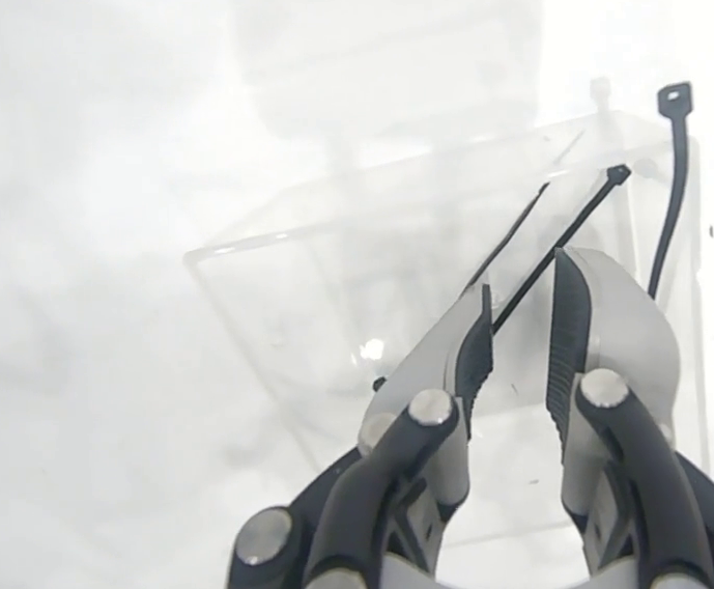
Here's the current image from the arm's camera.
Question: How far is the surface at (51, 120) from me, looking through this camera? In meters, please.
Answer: 0.143 meters

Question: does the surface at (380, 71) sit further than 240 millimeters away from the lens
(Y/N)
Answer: N

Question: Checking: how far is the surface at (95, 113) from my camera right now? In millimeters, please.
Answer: 139 millimeters

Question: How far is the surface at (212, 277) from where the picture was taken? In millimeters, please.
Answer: 154 millimeters

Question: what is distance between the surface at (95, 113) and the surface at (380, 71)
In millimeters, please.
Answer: 70 millimeters

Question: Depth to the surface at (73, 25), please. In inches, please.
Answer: 5.1 inches

